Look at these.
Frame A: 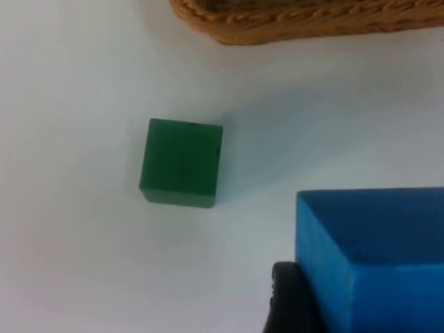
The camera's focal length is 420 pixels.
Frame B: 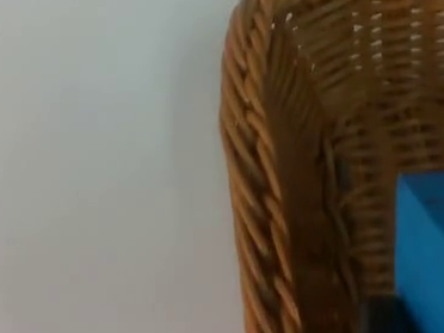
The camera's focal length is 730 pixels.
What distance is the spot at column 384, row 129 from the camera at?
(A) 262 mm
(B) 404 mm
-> (A) 262 mm
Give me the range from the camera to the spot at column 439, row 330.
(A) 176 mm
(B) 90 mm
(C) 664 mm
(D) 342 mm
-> (B) 90 mm
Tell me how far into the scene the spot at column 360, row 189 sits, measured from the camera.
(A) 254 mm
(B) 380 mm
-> (A) 254 mm
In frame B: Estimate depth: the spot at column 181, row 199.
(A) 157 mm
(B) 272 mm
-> (B) 272 mm
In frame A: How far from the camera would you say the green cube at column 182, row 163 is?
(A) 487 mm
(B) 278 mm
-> (B) 278 mm
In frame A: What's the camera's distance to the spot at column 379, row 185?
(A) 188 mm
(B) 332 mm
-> (B) 332 mm
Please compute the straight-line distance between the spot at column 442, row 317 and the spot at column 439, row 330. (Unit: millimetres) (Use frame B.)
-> 2 mm
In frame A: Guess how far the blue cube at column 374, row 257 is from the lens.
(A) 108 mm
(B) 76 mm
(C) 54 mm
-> (B) 76 mm
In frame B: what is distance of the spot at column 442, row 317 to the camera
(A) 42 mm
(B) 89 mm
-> (B) 89 mm
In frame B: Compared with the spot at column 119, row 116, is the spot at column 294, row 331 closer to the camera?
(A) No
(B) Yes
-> (B) Yes
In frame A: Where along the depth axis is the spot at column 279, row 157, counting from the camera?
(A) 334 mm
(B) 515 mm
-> (A) 334 mm
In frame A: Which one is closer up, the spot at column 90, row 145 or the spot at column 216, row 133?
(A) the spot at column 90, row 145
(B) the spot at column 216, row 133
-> (B) the spot at column 216, row 133
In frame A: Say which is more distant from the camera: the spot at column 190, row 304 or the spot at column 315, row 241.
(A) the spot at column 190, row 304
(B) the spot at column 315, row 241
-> (A) the spot at column 190, row 304
